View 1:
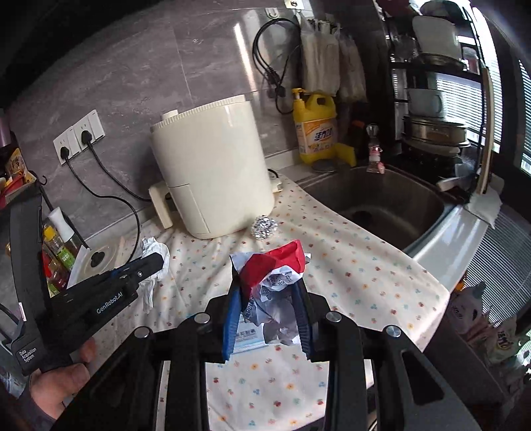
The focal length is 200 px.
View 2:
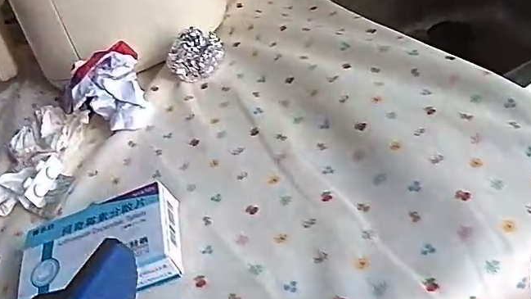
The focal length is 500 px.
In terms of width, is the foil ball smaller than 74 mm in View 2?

Yes

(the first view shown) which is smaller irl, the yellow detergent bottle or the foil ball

The foil ball

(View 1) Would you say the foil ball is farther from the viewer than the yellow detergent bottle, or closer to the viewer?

Closer

